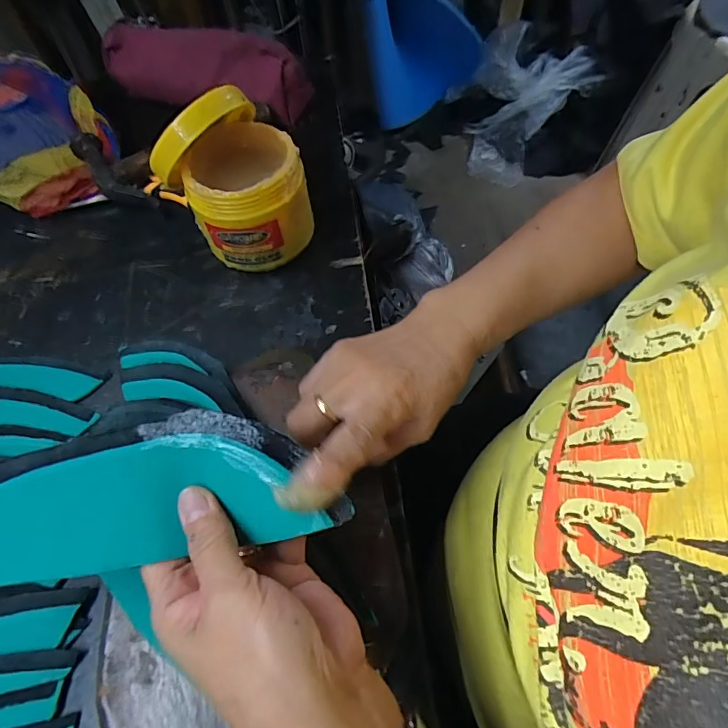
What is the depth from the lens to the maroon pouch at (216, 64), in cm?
52.2
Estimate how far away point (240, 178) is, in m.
0.339
